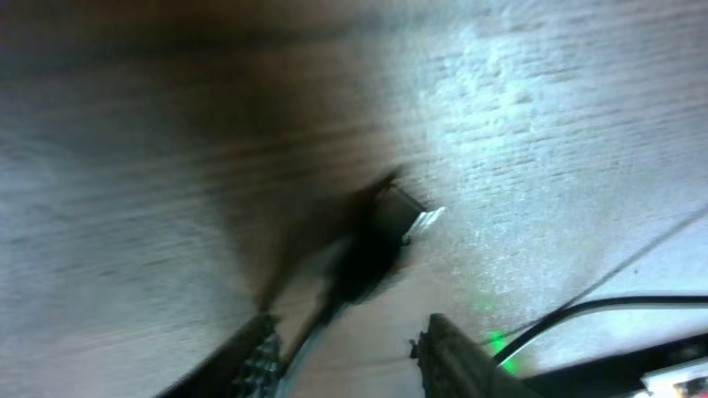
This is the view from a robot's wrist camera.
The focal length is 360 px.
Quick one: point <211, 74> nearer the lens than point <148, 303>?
Yep
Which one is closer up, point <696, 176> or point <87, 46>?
Point <87, 46>
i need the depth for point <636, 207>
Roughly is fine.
92 mm
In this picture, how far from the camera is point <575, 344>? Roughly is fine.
181 mm
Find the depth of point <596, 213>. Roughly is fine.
90 mm
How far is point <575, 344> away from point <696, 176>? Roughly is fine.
128 mm
